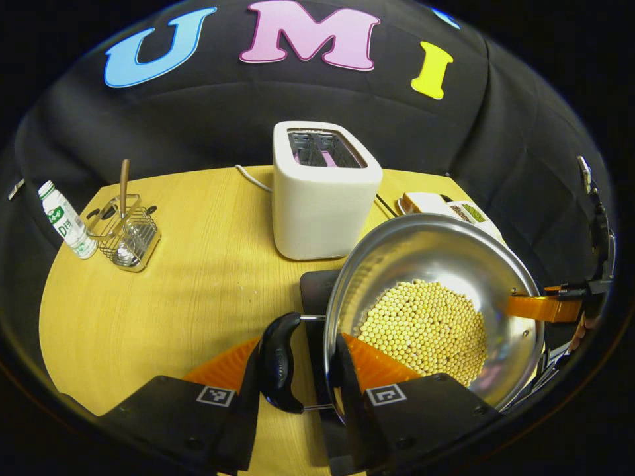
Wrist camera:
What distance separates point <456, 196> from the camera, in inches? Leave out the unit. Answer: 19.5
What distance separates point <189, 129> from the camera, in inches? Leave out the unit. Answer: 16.6
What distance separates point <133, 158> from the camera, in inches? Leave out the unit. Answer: 16.2
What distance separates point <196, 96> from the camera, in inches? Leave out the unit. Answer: 13.9
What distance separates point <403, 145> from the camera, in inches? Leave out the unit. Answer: 22.9
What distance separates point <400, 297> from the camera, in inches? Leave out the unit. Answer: 8.2
